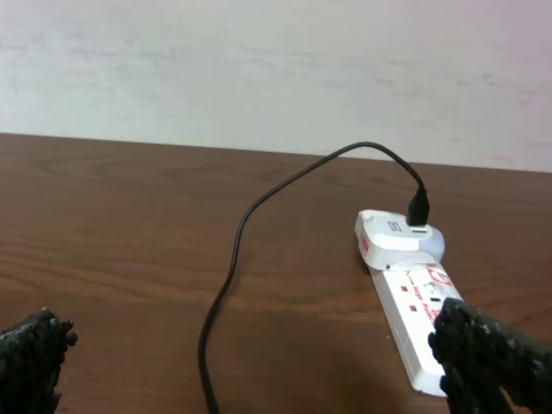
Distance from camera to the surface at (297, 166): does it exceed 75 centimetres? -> no
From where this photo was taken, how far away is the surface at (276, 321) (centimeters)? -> 31.2 centimetres
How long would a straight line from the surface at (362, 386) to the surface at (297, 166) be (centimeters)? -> 36.1 centimetres
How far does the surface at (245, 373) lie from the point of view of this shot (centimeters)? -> 26.8 centimetres
